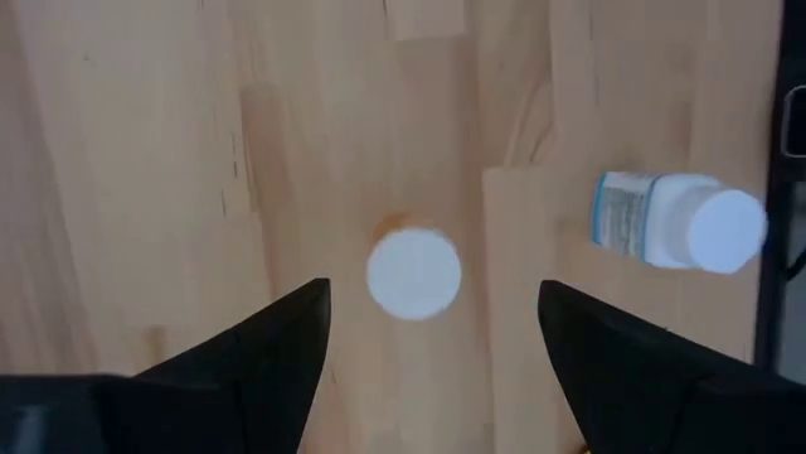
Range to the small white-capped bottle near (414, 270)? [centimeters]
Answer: The camera is 19.4 centimeters from the small white-capped bottle near (414, 270).
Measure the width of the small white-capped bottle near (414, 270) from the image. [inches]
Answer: 1.8 inches, roughly.
